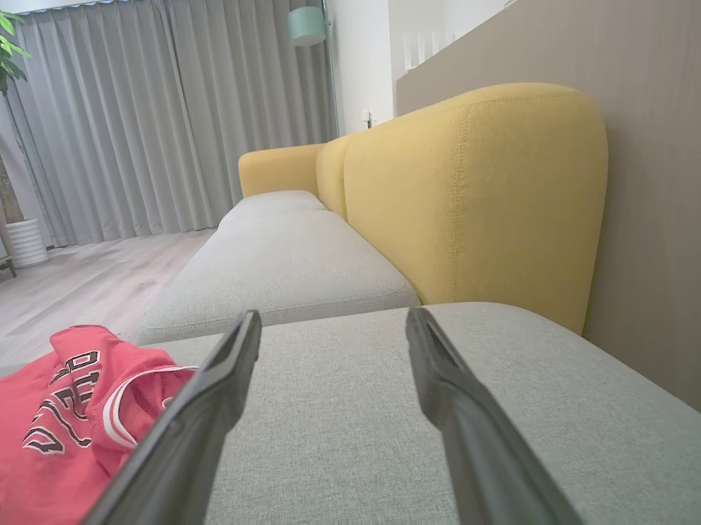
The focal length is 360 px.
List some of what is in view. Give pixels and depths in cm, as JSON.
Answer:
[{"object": "yellow backrest", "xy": [481, 197], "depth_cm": 64.5}, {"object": "garment", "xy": [80, 394], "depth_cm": 28.7}]

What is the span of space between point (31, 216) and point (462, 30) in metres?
3.82

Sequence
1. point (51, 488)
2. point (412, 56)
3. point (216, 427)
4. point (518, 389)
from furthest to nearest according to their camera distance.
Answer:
point (412, 56), point (518, 389), point (51, 488), point (216, 427)

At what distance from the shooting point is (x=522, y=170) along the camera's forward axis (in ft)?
2.10

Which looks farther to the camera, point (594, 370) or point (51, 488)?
point (594, 370)

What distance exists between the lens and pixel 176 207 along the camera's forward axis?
3.59 metres

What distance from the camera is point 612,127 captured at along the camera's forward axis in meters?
0.69

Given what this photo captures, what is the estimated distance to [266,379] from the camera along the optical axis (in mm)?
355

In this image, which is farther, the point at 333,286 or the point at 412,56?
the point at 412,56

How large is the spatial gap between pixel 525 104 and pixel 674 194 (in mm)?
271

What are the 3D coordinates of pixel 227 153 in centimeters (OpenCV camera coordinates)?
(-122.8, -108.4, 360.7)

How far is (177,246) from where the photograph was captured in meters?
2.97

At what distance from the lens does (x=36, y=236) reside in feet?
9.23

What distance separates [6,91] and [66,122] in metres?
0.65

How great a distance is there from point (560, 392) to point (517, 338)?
102mm

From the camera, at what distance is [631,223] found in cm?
66.6

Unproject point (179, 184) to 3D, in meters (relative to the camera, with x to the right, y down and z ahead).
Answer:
(-1.718, -0.779, 3.574)

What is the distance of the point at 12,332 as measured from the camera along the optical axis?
1485 mm
